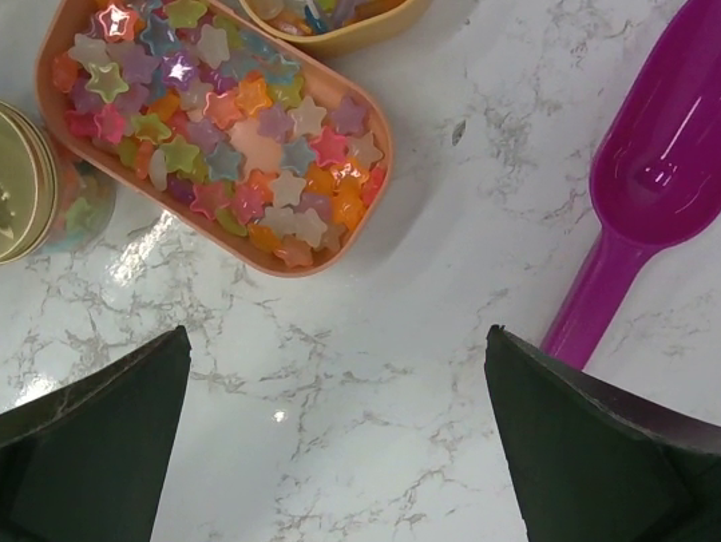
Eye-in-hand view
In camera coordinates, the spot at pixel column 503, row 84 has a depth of 11.1 inches.
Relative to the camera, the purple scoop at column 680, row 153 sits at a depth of 9.9 inches.
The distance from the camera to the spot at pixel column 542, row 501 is 4.3 inches.
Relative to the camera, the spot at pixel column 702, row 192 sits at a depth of 9.7 inches.
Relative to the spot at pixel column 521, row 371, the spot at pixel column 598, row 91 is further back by 6.1 inches.
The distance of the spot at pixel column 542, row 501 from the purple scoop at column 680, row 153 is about 8.3 inches.
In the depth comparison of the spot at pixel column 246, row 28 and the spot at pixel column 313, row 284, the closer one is the spot at pixel column 246, row 28.
